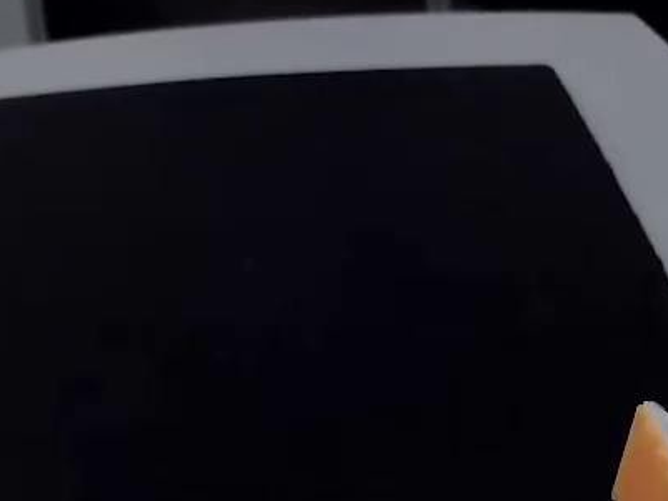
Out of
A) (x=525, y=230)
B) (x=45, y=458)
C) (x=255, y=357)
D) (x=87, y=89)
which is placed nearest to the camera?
(x=45, y=458)

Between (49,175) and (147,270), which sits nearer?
(147,270)

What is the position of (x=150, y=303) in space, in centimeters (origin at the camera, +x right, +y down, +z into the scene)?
(-10.3, 3.0, 51.6)

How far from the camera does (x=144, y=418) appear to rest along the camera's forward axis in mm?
425

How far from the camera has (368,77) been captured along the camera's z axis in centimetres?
84.6

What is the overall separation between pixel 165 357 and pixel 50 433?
7.8cm

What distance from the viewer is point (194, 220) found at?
0.605 metres

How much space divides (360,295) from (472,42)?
1.779ft

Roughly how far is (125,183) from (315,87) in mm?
234

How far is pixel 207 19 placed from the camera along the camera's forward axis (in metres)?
1.647

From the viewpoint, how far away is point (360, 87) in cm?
82.0

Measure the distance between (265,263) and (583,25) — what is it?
66.0 centimetres

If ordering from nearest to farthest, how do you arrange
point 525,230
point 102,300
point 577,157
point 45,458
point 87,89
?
1. point 45,458
2. point 102,300
3. point 525,230
4. point 577,157
5. point 87,89

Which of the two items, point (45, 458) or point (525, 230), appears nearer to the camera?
point (45, 458)

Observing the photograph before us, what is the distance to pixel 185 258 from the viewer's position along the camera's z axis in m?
0.559

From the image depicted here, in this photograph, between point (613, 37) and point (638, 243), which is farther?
point (613, 37)

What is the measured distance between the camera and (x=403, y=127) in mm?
732

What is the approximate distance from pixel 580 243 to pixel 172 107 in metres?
0.406

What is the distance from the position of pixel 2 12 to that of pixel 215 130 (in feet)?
10.593

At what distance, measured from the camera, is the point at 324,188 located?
2.084ft

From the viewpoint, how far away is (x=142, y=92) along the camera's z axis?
33.56 inches

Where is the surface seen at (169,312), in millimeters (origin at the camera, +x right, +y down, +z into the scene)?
(-91, 34, 506)

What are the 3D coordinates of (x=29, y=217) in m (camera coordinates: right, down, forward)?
(-0.215, -0.025, 0.626)
